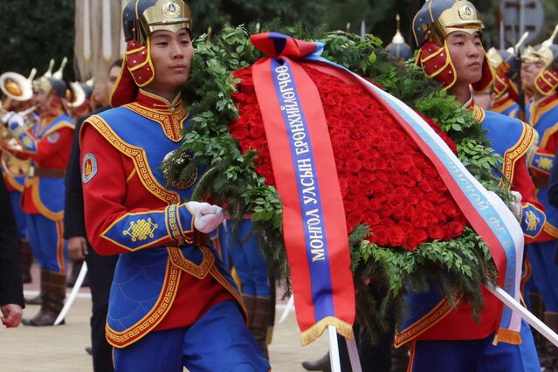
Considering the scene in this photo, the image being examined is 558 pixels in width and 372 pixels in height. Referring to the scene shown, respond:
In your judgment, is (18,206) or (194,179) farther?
(18,206)

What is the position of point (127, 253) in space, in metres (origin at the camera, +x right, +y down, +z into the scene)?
(-0.46, 0.21, 6.42)

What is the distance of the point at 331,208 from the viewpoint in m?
6.14

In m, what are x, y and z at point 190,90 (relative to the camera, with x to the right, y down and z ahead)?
(-0.27, -0.30, 6.51)

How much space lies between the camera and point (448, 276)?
6251 millimetres

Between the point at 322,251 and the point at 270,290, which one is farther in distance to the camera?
the point at 270,290

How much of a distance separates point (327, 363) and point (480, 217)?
8.07 m

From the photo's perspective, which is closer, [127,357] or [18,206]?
[127,357]

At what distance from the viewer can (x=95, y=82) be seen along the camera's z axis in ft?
69.2

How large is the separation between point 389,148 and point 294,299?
1.93ft

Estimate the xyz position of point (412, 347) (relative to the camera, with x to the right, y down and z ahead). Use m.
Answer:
(0.42, 0.51, 6.60)

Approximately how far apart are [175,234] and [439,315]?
0.88 metres

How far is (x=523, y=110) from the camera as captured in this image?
1509cm

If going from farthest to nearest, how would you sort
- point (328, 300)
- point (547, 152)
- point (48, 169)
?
point (48, 169), point (547, 152), point (328, 300)

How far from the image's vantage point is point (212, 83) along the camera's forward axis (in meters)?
6.37

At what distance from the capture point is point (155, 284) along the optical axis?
20.7ft

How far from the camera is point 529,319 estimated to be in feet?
20.5

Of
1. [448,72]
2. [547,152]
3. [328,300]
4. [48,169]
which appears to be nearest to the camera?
[328,300]

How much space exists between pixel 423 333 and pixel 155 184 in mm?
951

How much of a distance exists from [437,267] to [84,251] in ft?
18.4

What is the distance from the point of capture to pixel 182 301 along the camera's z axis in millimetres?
6298

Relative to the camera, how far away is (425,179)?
638 centimetres

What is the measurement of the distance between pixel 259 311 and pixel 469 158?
8.56 metres
